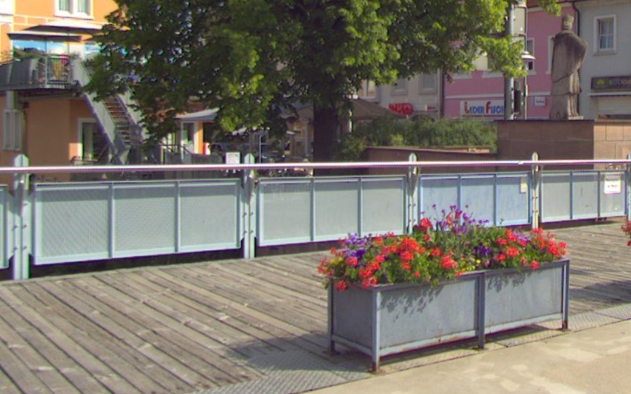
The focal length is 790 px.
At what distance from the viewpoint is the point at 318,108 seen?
1942 centimetres

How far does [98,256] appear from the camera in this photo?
8.10m

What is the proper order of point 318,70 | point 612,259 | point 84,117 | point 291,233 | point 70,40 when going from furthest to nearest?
point 70,40 → point 84,117 → point 318,70 → point 291,233 → point 612,259

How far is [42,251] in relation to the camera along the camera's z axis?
782 centimetres

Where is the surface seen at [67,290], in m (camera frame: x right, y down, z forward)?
(-9.42, 3.39, 32.87)

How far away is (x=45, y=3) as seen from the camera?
44447 mm

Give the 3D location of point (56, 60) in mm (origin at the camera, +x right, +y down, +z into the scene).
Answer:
(-10305, -5357, 33607)

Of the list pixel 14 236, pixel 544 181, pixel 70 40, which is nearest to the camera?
pixel 14 236

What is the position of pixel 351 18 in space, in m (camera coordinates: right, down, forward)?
(0.83, -3.92, 18.01)

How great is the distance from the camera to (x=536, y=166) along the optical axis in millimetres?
11169

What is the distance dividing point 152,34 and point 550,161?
38.1 feet

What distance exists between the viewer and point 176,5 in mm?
22756

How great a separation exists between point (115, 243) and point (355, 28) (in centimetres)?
1102

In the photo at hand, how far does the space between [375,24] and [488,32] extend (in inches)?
178

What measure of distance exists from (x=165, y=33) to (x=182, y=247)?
50.1 feet

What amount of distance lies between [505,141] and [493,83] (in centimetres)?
2444

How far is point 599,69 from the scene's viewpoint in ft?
107

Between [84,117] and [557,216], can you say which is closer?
[557,216]

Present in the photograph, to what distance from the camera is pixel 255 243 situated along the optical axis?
894cm

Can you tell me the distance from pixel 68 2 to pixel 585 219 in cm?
3858

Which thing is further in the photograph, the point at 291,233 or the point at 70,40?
the point at 70,40

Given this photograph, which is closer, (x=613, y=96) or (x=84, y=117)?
(x=613, y=96)

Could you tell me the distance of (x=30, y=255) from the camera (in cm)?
787
